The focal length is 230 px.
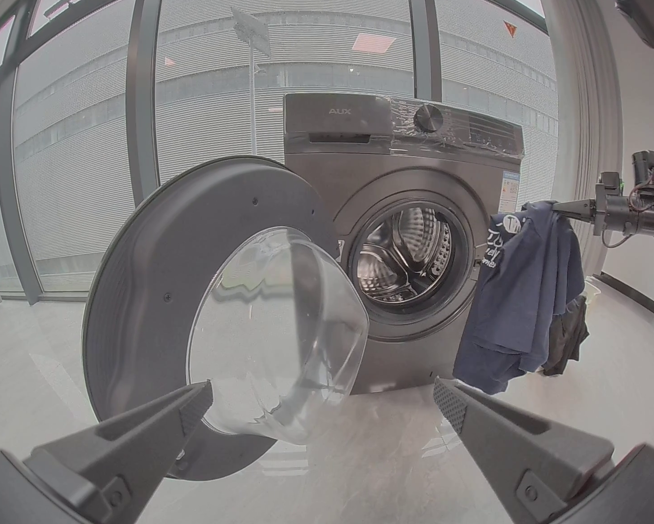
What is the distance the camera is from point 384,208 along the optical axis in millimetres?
490

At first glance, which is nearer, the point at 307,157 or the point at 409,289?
the point at 307,157

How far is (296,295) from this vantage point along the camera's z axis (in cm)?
26.0

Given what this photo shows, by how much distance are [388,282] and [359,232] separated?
0.442m

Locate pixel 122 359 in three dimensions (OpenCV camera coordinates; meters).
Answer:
(-0.152, 0.072, 0.129)

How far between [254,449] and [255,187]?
0.366 m

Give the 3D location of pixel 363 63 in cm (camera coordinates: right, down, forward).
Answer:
(19.4, -100.2, 95.9)

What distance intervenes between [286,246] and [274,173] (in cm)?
8.6

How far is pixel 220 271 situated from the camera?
20.8cm

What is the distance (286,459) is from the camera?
494 mm

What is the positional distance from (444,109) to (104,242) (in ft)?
5.522

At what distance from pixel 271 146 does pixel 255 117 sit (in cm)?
17.8

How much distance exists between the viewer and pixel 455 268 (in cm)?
58.6

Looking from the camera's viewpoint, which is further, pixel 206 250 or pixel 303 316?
pixel 303 316

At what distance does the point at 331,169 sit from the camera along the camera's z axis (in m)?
0.449

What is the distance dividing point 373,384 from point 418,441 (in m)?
0.221

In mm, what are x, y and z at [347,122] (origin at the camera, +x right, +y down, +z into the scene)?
(41, -268, 410)

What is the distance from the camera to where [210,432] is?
0.208 metres

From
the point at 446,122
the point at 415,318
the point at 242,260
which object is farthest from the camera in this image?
the point at 415,318

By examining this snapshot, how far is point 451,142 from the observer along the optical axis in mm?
433

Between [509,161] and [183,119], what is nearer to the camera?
[509,161]

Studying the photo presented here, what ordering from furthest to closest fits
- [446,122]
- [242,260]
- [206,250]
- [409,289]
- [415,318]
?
[409,289] → [415,318] → [446,122] → [242,260] → [206,250]

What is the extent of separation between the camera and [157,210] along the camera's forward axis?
0.155 meters
